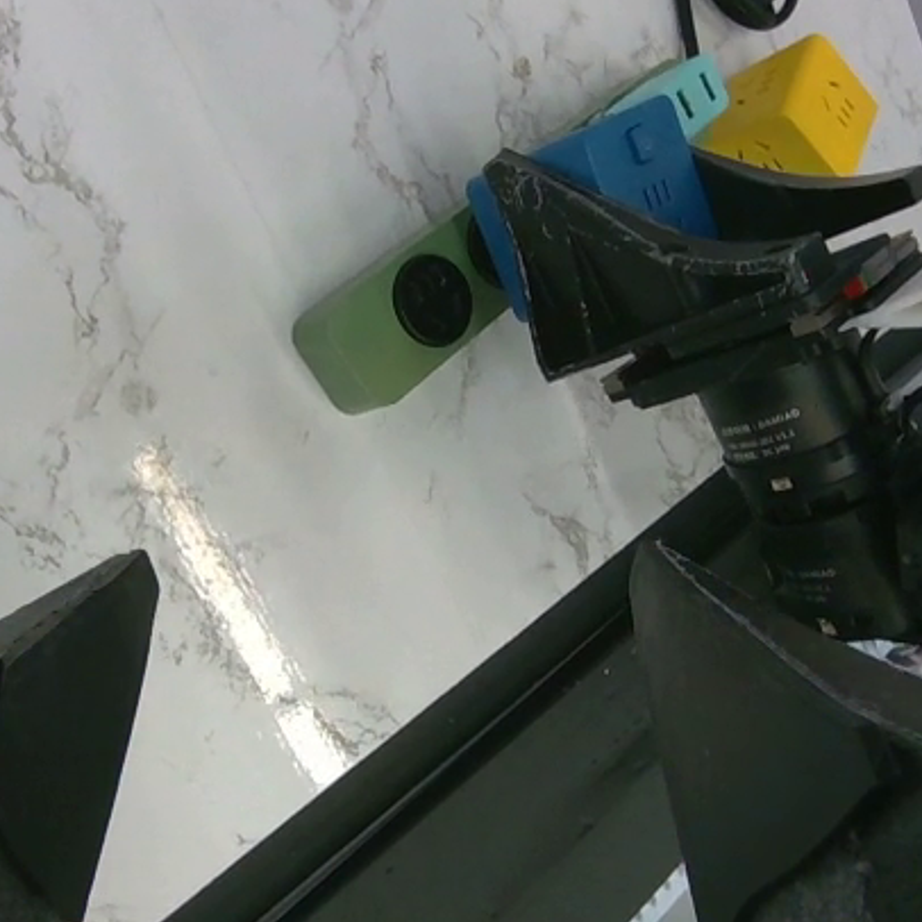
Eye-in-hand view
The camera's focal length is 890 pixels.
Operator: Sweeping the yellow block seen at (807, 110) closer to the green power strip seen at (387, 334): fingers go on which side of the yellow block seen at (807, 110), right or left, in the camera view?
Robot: right
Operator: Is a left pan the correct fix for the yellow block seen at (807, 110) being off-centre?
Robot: no
